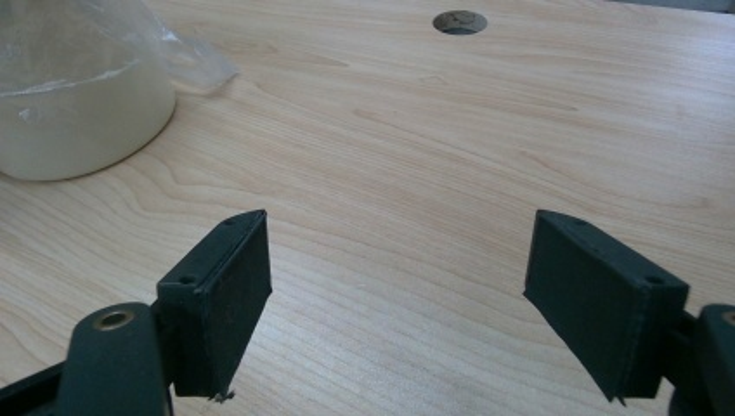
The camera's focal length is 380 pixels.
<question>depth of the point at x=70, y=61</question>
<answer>Roughly 0.200 meters.</answer>
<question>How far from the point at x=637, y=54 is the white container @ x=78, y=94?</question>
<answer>They're about 0.385 meters apart.</answer>
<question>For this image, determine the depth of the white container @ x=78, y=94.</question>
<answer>Depth: 0.210 meters.</answer>
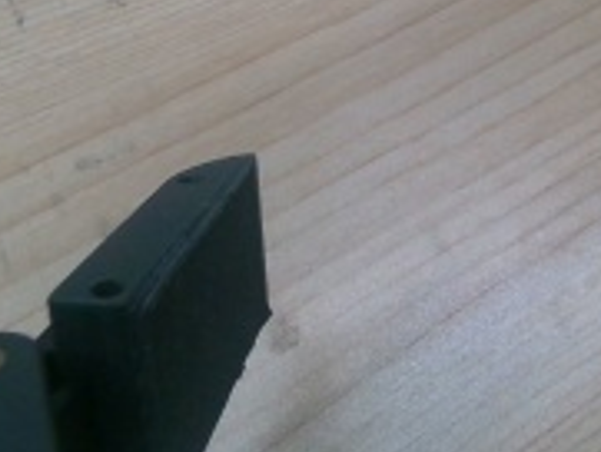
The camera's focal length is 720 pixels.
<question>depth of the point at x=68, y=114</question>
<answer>Roughly 0.167 meters.</answer>
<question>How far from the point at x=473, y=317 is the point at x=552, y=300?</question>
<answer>They're about 0.016 meters apart.</answer>
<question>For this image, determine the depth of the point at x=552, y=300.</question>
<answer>Depth: 0.135 meters.</answer>
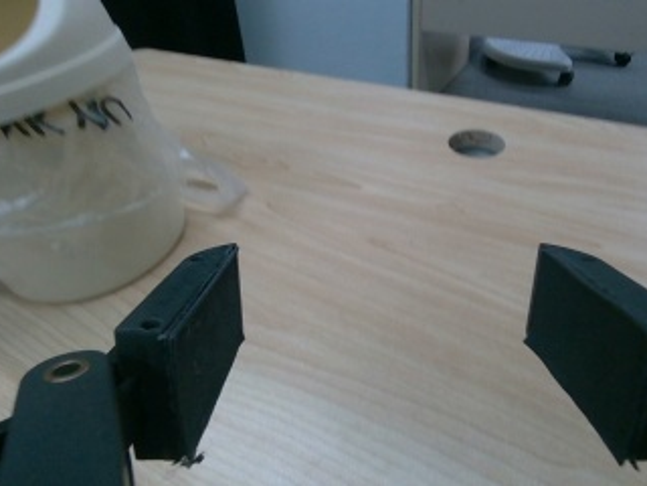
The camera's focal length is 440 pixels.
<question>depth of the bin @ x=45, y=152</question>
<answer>Roughly 0.225 meters.</answer>
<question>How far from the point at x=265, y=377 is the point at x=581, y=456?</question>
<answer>They're about 0.153 meters apart.</answer>
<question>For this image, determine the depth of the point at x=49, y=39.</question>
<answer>Depth: 0.212 meters.</answer>
